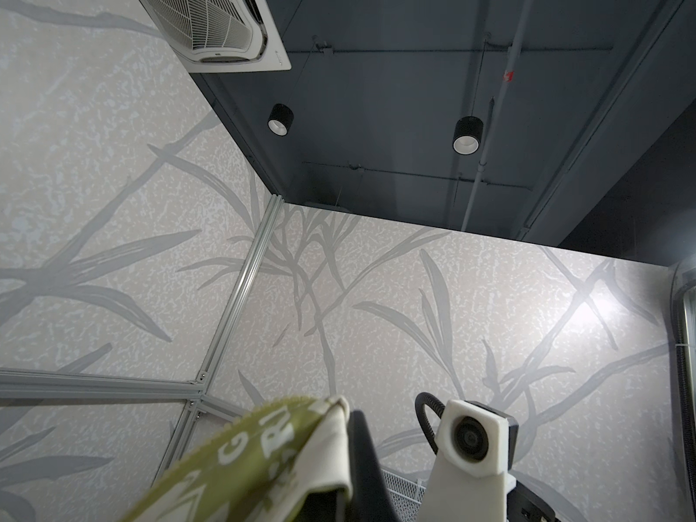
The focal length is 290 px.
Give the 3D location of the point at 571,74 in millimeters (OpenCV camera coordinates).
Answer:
(1690, -1318, 2205)

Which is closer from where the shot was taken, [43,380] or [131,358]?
[43,380]

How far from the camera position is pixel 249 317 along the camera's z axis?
833 mm

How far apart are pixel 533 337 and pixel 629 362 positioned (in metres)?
0.185

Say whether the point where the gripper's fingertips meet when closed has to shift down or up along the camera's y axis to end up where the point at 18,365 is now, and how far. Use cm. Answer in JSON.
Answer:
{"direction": "down", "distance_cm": 9.0}

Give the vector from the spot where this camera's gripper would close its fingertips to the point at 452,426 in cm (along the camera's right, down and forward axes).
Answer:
(6.3, 4.2, 8.0)

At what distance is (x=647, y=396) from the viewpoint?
0.598m

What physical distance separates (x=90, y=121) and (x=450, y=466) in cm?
61.4

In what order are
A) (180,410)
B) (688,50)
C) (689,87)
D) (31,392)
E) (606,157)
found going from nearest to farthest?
1. (31,392)
2. (180,410)
3. (688,50)
4. (689,87)
5. (606,157)

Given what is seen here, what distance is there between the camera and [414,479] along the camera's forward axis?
62.1 centimetres

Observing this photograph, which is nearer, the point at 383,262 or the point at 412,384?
the point at 412,384

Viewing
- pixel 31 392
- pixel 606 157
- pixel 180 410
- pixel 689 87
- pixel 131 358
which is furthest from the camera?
pixel 606 157

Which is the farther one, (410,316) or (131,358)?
(410,316)

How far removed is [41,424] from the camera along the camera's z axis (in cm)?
46.4

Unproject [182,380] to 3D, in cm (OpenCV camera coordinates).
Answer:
(-40.7, 27.4, 71.9)

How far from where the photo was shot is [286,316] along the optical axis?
815mm

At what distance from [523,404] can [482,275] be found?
283 mm

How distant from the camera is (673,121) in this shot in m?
1.904

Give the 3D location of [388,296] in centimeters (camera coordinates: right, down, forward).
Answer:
(10.7, 8.7, 78.0)

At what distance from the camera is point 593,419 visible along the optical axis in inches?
23.69

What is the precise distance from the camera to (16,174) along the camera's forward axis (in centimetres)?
38.2

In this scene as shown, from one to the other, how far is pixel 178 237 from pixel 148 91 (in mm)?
263

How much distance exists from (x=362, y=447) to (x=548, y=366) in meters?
0.745

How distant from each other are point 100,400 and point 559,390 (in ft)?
3.012

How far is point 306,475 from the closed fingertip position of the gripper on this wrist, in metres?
0.029

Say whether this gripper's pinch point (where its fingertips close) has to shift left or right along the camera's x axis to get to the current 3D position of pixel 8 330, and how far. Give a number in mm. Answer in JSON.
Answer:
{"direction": "left", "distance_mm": 469}

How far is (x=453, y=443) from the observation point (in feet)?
0.566
